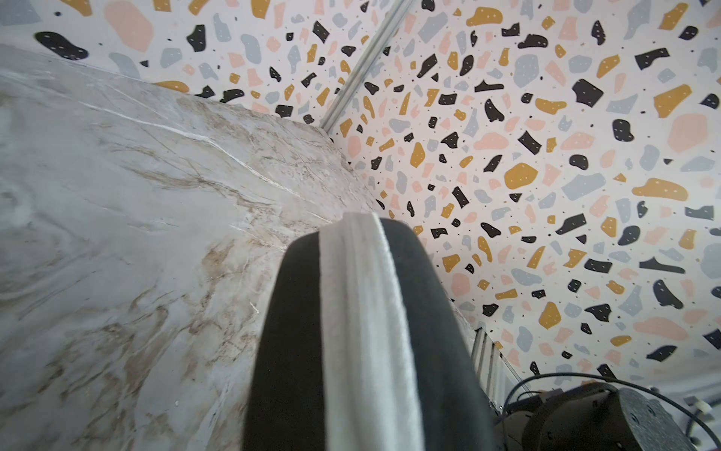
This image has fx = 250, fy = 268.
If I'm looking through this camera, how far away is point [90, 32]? 35.3 centimeters
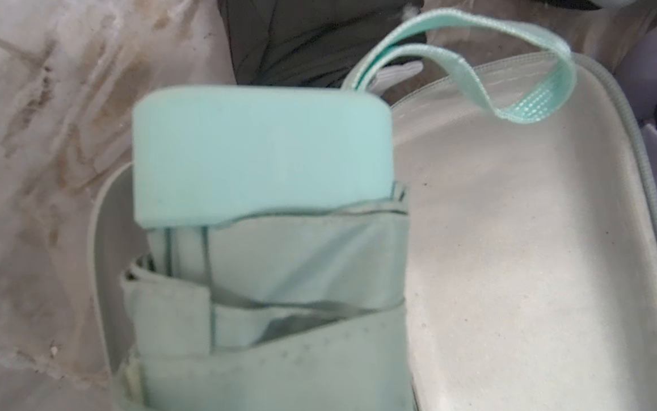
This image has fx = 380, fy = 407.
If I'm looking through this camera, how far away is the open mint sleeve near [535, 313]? 14.5 centimeters
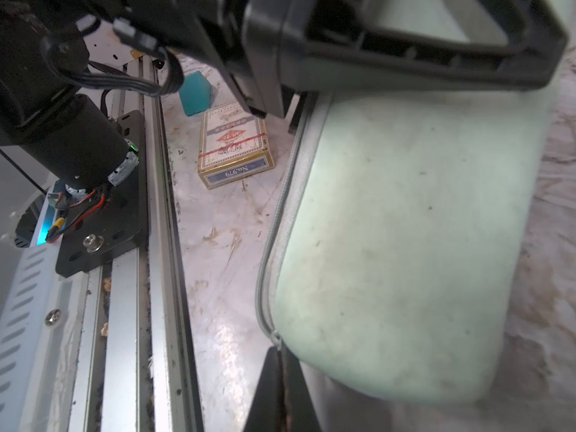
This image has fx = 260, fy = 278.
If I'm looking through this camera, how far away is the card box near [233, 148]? 20.7 centimeters
